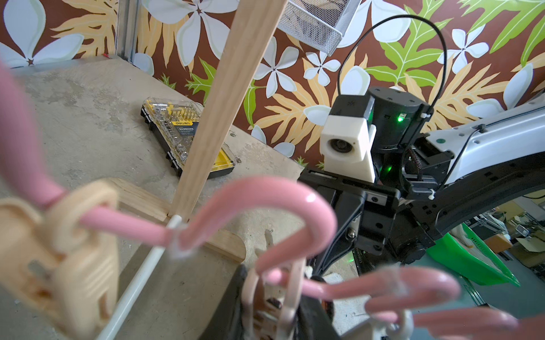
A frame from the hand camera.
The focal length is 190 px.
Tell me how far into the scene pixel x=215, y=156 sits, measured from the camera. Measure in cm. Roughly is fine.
About 20 cm.
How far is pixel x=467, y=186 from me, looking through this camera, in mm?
About 350 mm.
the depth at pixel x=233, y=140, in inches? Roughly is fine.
About 20 in.
